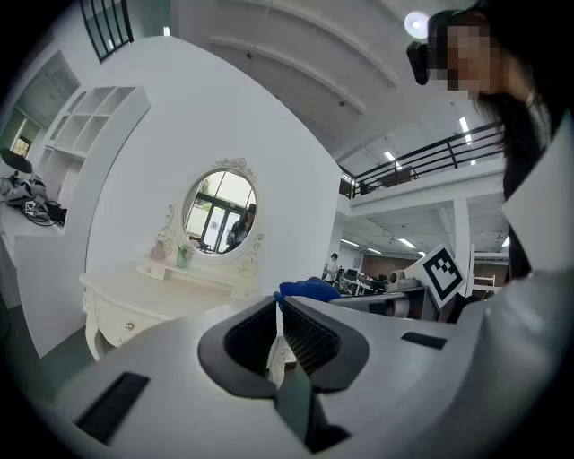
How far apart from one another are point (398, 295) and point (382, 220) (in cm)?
400.3

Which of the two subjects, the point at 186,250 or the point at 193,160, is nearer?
the point at 186,250

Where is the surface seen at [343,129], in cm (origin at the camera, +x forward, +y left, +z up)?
(375.9, -199.2, 336.7)

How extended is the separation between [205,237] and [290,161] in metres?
0.82

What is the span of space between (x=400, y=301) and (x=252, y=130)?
1.19 m

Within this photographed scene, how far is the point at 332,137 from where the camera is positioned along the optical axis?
4.13 meters

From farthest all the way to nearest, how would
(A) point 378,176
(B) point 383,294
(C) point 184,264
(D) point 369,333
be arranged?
1. (A) point 378,176
2. (C) point 184,264
3. (B) point 383,294
4. (D) point 369,333

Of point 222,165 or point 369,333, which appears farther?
point 222,165

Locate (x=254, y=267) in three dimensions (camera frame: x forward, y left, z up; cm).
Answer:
(84.5, 19.5, -25.4)

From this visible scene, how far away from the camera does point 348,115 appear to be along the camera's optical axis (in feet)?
10.88

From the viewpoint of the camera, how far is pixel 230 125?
2.654 ft

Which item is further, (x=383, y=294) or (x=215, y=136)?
(x=215, y=136)

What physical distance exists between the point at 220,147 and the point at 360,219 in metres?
3.63

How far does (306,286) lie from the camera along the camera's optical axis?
18.0cm

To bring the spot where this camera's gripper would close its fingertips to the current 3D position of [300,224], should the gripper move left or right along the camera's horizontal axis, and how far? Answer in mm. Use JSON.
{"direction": "right", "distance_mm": 118}

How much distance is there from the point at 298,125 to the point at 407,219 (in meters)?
3.43

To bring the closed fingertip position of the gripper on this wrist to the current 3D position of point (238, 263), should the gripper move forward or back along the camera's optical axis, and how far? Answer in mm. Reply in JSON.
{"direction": "forward", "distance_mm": 701}

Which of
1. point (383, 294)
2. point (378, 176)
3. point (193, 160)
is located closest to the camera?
point (383, 294)

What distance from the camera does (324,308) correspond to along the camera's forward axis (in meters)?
0.08

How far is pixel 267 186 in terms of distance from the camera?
0.91 m

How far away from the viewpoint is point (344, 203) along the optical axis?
128.17 inches

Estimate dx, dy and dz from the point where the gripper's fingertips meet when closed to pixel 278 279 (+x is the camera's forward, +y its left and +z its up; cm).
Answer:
(80.4, 4.9, -30.4)

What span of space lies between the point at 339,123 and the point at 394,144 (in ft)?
7.89

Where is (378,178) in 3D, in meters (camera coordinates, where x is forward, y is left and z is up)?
(2.879, -2.382, 1.255)

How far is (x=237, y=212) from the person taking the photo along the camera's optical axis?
0.86m

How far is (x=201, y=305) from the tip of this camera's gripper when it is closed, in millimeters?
628

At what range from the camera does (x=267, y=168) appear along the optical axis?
915 millimetres
